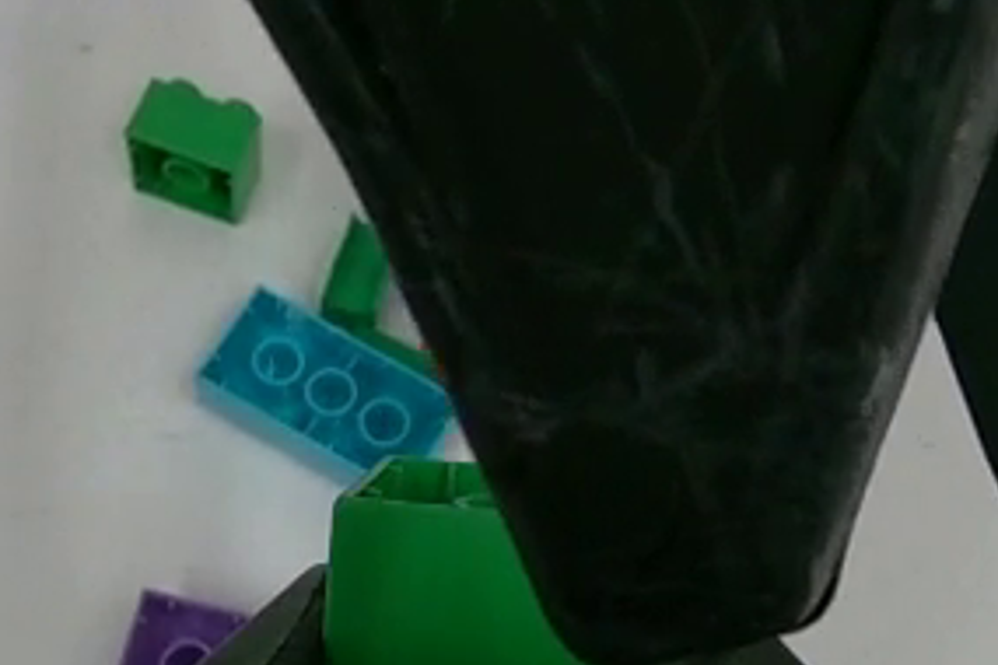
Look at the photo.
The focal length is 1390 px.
Question: Printing this photo line by line beginning at the top, would the small green brick at x=194, y=145 start printing later than the purple brick at x=180, y=631?
Answer: no

Question: If something struck the purple brick at x=180, y=631 on its right as seen in the photo, would the purple brick at x=180, y=631 move toward the middle or the edge of the frame?
Answer: the edge

Question: Plotting raw top-origin pixel (x, y) centers on a standard y-up chart, which point sits nearer the chart's top, the small green brick at x=194, y=145 or the purple brick at x=180, y=631?
Answer: the purple brick

Question: Would the small green brick at x=194, y=145 mostly fit inside a crop of the image's left half?
Answer: yes

